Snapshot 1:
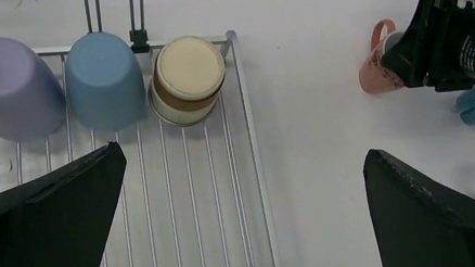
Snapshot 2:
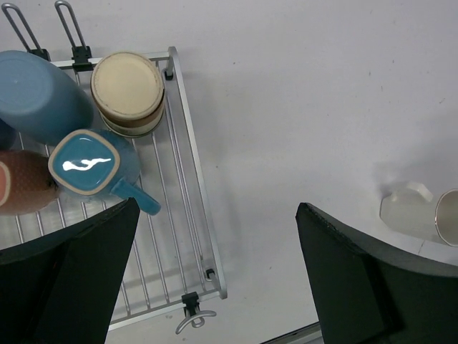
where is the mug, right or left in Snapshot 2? Left.
